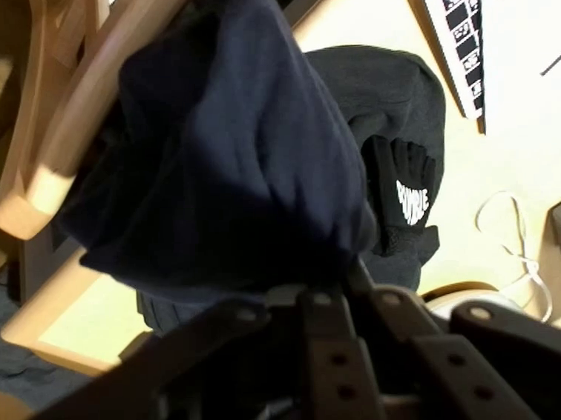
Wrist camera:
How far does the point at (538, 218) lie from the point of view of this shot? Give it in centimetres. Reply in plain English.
Somewhere near 80.9 centimeters.
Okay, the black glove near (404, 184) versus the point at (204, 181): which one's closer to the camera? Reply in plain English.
Looks like the point at (204, 181).
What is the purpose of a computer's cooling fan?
A cooling fan moves air through the computer to carry heat away from its components.
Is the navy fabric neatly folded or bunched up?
The navy fabric is bunched up.
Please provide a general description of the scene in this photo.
A dark gripper at the bottom of the view is positioned at a bunched piece of dark navy fabric. Beneath and beside the fabric are other dark textile items on a pale surface, including one with white lettering. Light wooden framing appears on the left, while a keyboard and a thin white cord are partly visible on the right.
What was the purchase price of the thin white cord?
The photo cannot show that.
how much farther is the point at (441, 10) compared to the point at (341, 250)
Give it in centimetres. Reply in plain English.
Approximately 33.0 centimeters.
